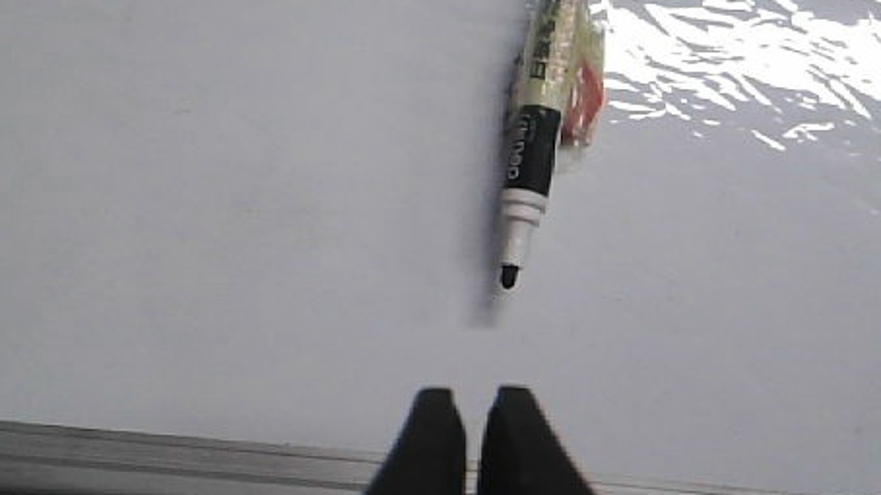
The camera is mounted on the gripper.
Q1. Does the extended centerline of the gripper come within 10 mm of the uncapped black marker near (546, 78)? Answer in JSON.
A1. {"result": false}

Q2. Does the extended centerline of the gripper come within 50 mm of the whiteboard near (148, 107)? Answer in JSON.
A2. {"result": false}

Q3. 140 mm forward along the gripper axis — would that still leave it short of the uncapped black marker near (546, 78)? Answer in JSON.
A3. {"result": true}

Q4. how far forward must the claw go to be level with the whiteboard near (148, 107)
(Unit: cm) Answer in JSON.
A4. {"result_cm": 20.9}

